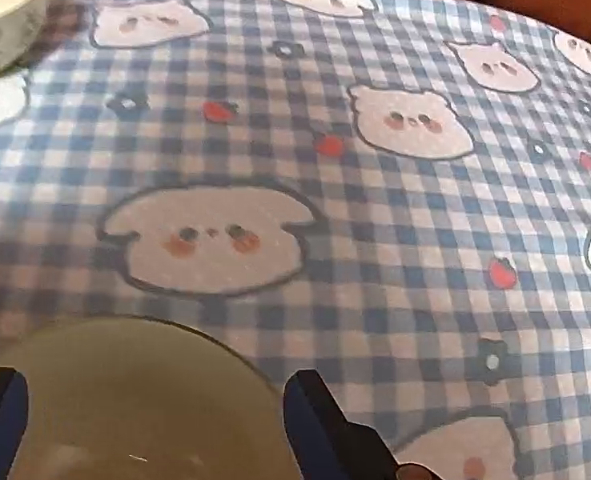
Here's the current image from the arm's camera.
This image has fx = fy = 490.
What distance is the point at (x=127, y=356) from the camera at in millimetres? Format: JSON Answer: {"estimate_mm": 150}
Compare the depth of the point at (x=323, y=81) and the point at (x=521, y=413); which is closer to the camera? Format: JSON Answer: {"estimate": "point at (x=521, y=413)"}
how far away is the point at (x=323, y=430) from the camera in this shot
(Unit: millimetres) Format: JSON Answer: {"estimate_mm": 92}
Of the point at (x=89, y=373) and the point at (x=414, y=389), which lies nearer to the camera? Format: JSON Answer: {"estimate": "point at (x=89, y=373)"}
